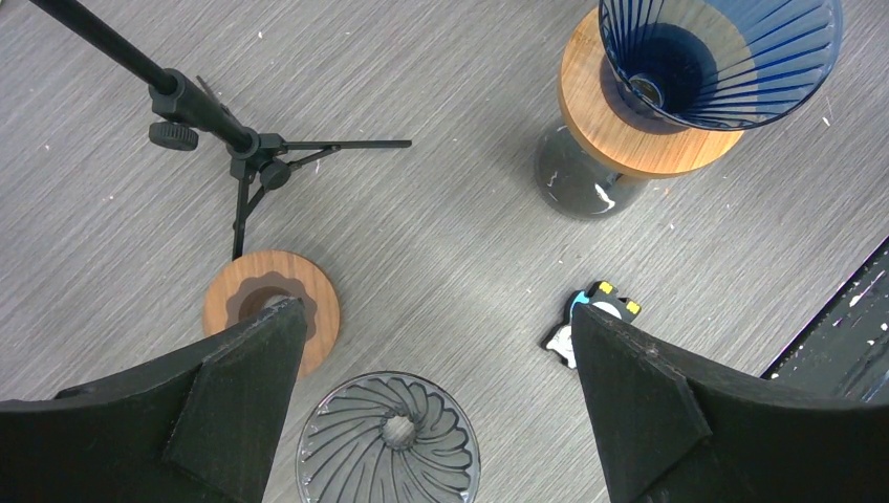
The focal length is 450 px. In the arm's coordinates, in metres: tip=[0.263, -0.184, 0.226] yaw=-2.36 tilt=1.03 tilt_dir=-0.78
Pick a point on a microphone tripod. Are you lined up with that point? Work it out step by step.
Microphone tripod: pixel (190, 109)
Going straight down, the gripper lands at: (448, 318)
Offset right in the image ≈ -0.129 m
Offset up in the image ≈ 0.104 m
Image right, in the arm's axes = (cos(yaw), sin(yaw)) = (cos(-2.36), sin(-2.36)) = (-0.710, -0.704)
Image up, in the arm's axes = (-sin(yaw), cos(yaw)) = (0.704, -0.710)
Move = offset right × image right + offset up × image up = -0.129 × (-0.710, -0.704) + 0.104 × (0.704, -0.710) = (0.165, 0.017) m
New position = tip + move = (0.263, -0.184) + (0.165, 0.017) = (0.428, -0.167) m
Distance to move = √(0.165² + 0.017²) = 0.166 m
Lined up (within 0.02 m)? 0.166 ≥ 0.02, so no
